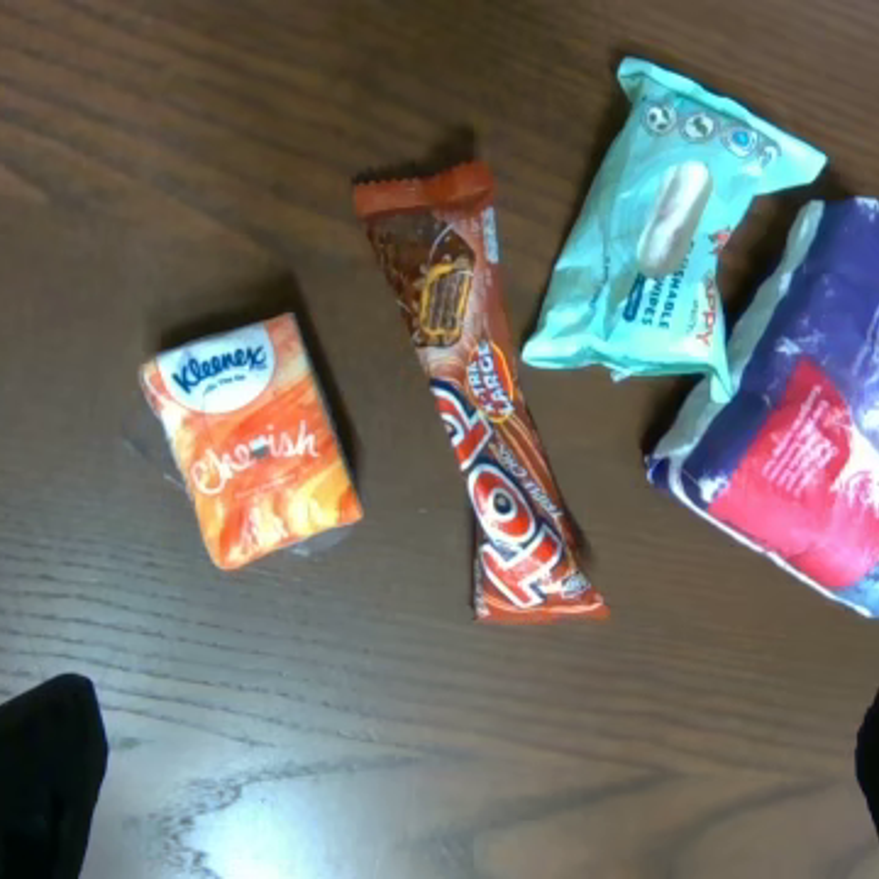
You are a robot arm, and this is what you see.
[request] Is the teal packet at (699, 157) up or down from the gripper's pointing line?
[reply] up
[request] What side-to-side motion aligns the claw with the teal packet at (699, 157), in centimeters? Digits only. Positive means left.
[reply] -7.8
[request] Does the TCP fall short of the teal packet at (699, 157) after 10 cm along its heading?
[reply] Yep.
